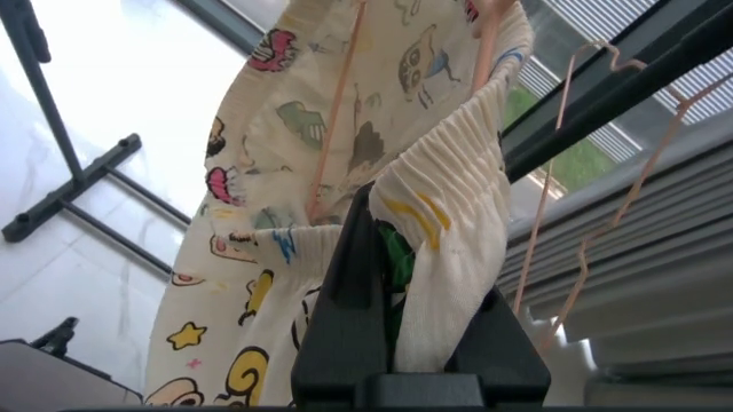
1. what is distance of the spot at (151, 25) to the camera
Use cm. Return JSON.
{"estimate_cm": 111.0}
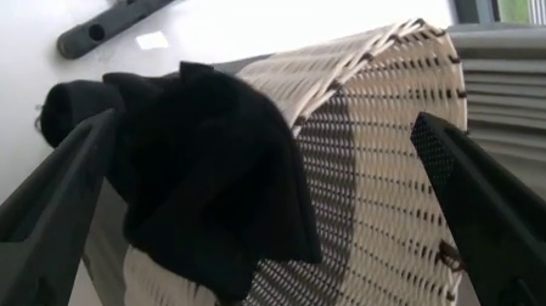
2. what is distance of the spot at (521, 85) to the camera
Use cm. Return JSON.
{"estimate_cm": 90.7}
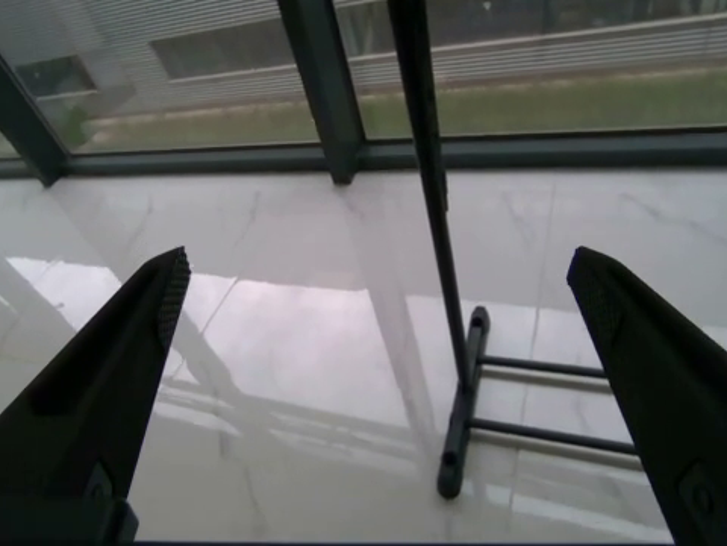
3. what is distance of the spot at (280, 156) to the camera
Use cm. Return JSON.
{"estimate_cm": 137.2}
